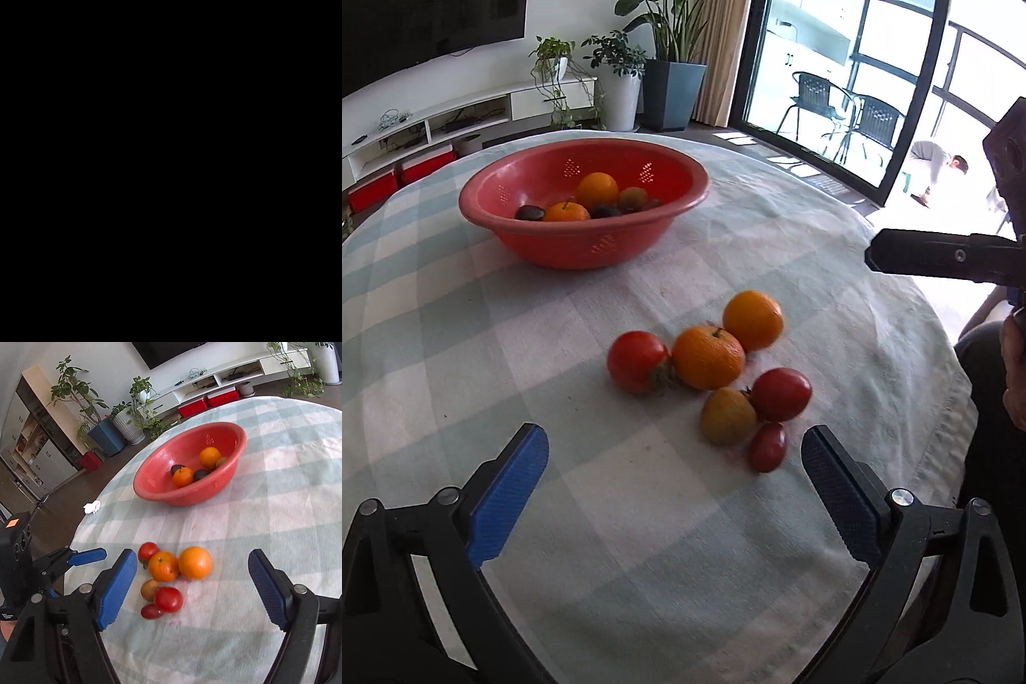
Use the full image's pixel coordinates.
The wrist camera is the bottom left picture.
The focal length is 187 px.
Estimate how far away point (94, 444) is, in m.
2.637
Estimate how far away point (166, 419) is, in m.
2.232
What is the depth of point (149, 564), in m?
0.209
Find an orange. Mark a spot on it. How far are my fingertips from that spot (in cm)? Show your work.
Where the fingertips would meet: at (192, 554), depth ≈ 12.9 cm
Orange: at (195, 562), depth ≈ 18.3 cm
Ahead = object depth - fingertip depth = 18.3 - 12.9 = 5.4 cm
Right of the fingertips ≈ 0.3 cm
Down from the fingertips ≈ 2.4 cm
Total distance = sqrt(ahead^2 + right^2 + down^2) = sqrt(5.4^2 + 0.3^2 + 2.4^2) = 5.9 cm
